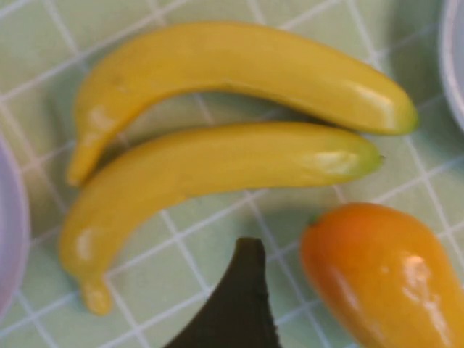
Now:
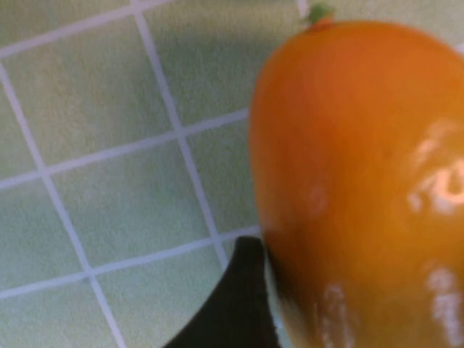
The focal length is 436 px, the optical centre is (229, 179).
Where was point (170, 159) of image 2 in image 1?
[296, 274]
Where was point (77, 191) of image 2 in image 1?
hidden
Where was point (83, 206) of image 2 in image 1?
hidden
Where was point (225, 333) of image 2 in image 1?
on the gripper
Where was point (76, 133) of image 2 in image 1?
hidden
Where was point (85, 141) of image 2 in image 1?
hidden
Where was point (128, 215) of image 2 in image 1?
[278, 310]
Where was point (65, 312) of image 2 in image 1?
out of view
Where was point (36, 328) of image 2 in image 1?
out of view
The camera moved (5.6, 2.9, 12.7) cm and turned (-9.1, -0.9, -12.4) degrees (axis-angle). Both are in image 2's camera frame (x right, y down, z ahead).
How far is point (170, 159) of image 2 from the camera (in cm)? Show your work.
Match in image 1: (296, 274)
Lens distortion: small
Corrected for the turn = (296, 274) rotated by (9.1, 0.9, 12.4) degrees = (287, 216)
Shift in x = 287 - 170 = 117 px
Pixels from centre = 287 - 229 = 58 px
Depth = (focal length · move right - pixels from centre · move ahead) / shift = (436 · 5.6 - 58 · 12.7) / 117 = (2441.6 - 736.6) / 117 = 1705 / 117 = 14.6 cm
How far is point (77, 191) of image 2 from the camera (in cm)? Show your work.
Match in image 1: hidden, so can't triangulate
Depth ≈ 15.0 cm
